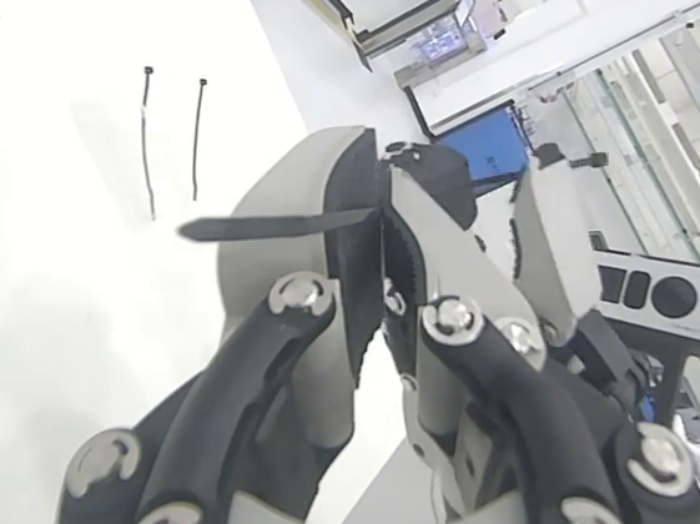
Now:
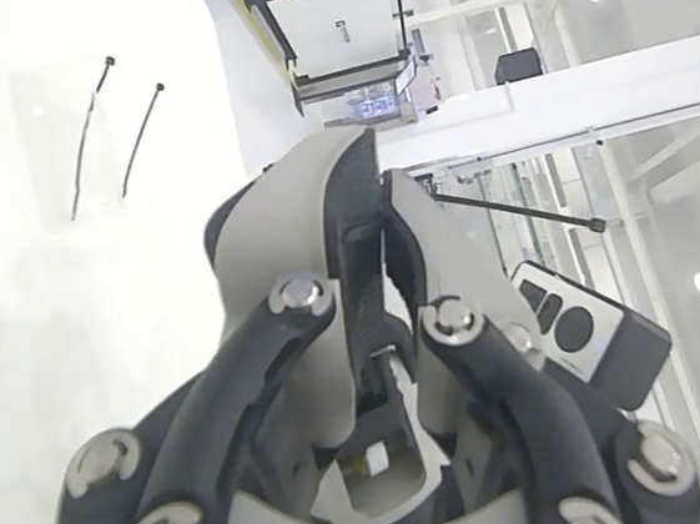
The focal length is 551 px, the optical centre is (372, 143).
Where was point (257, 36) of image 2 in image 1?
[309, 3]
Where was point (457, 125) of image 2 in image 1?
[528, 44]
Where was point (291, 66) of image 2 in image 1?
[349, 24]
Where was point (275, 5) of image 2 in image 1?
out of view
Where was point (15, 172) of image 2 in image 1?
[93, 190]
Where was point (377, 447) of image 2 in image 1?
hidden
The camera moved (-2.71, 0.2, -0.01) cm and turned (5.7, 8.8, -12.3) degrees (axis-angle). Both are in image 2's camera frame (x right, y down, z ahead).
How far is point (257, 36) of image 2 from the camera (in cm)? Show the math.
Match in image 1: (309, 3)
Lens distortion: small
Corrected for the turn = (309, 3) rotated by (-5.7, -8.8, 12.3) degrees = (250, 38)
Disparity in x = 250 - 257 = -7 px, too small to triangulate
Depth by eye ≈ 281.5 cm
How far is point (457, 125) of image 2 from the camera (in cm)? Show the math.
Match in image 1: (528, 44)
Lens distortion: small
Corrected for the turn = (528, 44) rotated by (-5.7, -8.8, 12.3) degrees = (450, 127)
Disparity in x = 450 - 457 = -7 px, too small to triangulate
Depth by eye ≈ 333.3 cm
